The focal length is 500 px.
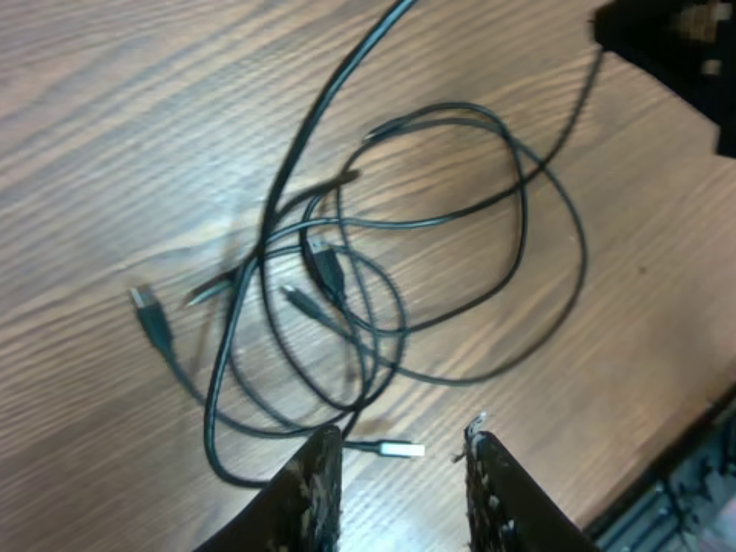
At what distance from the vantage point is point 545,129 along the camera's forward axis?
41.6 centimetres

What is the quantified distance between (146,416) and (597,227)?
1.253 feet

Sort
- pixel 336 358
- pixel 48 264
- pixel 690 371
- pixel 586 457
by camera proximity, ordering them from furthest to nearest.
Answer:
1. pixel 690 371
2. pixel 586 457
3. pixel 336 358
4. pixel 48 264

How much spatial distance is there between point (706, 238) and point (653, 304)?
10.0 centimetres

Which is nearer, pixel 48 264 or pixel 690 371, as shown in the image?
pixel 48 264

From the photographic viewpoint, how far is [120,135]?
1.041ft

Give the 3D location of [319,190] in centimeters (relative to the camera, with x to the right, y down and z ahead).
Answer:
(-3.3, -6.0, 35.4)

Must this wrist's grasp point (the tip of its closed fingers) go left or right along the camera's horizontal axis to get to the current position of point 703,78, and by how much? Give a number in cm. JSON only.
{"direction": "right", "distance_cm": 13.2}

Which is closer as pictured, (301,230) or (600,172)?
(301,230)

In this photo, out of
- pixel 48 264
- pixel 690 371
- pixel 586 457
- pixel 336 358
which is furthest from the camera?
pixel 690 371

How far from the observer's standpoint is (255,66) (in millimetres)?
344

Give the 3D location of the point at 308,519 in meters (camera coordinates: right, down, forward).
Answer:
(-0.008, 0.035, 0.072)

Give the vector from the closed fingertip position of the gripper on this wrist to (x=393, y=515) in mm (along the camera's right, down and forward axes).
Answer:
(11, 142, 269)

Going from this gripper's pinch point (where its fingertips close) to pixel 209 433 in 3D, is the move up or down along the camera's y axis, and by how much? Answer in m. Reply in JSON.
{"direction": "down", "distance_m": 0.065}

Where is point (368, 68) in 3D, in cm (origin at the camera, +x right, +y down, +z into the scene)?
(0.1, -15.4, 36.9)

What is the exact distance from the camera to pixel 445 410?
379 millimetres

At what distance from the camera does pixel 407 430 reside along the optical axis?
14.52 inches

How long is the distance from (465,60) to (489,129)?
0.058 m

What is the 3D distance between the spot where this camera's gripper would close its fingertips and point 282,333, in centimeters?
25.7

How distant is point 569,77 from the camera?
427 mm

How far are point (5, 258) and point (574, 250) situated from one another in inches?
15.90

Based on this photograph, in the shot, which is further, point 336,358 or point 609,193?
point 609,193

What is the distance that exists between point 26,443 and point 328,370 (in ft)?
0.579

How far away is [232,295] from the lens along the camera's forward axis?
0.334 meters

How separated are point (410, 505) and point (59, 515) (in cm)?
22.1

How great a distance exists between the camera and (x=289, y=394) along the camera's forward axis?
343 millimetres

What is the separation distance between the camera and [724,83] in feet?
0.593
